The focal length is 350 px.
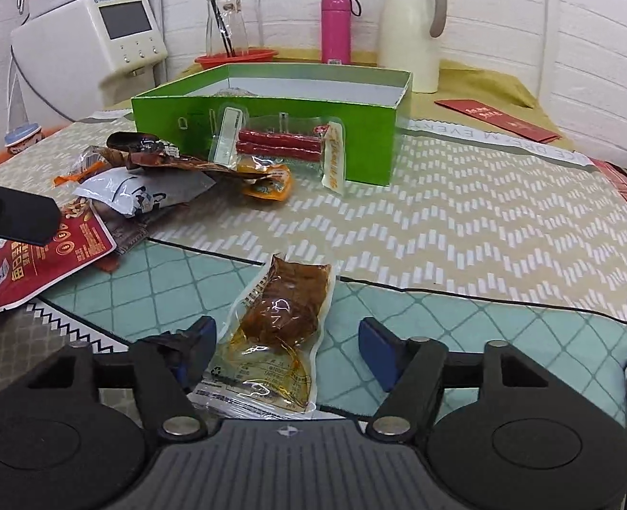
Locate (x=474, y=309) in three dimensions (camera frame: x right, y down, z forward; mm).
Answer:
(90, 31, 185)

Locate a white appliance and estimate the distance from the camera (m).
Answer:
(96, 47), 0.609 m

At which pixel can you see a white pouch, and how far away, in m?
(138, 190), 0.230 m

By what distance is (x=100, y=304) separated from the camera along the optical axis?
0.612ft

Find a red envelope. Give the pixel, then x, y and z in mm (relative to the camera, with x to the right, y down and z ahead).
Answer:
(494,120), at (294, -209, 491)

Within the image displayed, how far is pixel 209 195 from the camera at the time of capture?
28.7cm

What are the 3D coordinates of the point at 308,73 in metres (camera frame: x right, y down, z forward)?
(-0.003, -0.251, 0.453)

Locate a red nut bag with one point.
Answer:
[43, 253]

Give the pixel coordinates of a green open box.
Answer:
(364, 138)

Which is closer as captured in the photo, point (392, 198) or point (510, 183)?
point (392, 198)

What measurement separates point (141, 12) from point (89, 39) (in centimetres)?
18.2

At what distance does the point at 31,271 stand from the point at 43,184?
20.5 cm

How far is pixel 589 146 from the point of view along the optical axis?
65.9 cm

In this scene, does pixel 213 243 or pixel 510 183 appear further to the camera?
pixel 510 183

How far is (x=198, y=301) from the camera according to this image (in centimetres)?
19.3

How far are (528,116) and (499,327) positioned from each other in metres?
0.56

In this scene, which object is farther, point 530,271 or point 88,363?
point 530,271

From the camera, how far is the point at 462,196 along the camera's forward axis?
0.939 feet

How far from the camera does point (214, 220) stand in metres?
0.26

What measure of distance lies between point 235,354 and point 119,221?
166mm

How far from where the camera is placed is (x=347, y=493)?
4.3 centimetres

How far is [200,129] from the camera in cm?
32.2
